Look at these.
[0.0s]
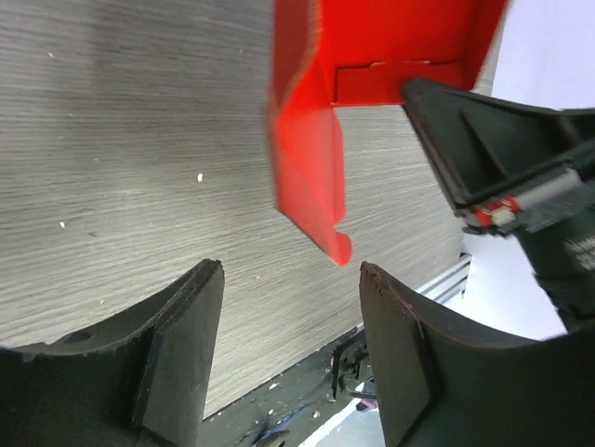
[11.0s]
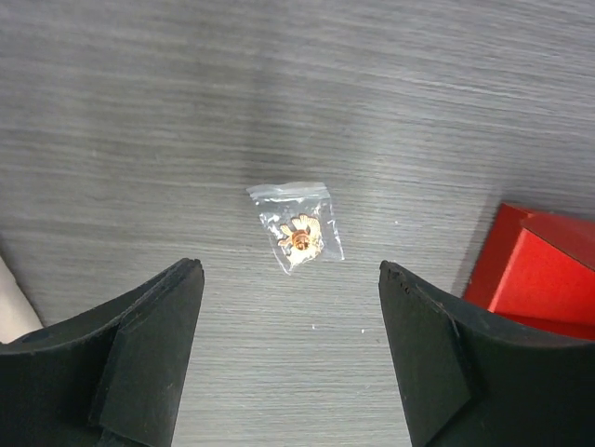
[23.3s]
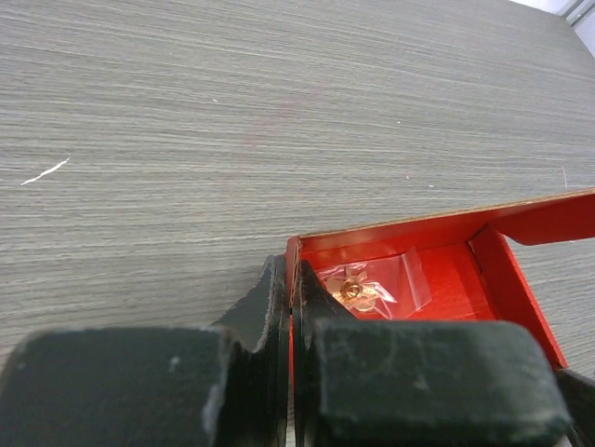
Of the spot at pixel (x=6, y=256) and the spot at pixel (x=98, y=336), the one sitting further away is the spot at pixel (x=6, y=256).
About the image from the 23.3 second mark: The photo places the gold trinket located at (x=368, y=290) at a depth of 20.1 cm.
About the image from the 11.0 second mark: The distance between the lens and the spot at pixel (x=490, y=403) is 6.7 cm.
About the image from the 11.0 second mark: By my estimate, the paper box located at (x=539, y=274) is 25.0 cm from the camera.
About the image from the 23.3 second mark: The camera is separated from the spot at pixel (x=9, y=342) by 15.2 cm.
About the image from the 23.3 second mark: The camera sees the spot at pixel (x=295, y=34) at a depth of 31.8 cm.
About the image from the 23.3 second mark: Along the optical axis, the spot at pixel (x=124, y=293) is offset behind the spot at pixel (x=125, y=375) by 14.4 cm.
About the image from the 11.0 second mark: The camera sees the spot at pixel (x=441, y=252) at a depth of 23.3 cm.
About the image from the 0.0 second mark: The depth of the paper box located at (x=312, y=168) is 15.0 cm.
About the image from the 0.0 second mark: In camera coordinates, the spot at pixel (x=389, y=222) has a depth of 42.6 cm.
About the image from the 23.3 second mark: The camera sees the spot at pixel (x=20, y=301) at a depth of 16.0 cm.
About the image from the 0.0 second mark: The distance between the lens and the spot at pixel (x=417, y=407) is 8.0 cm.
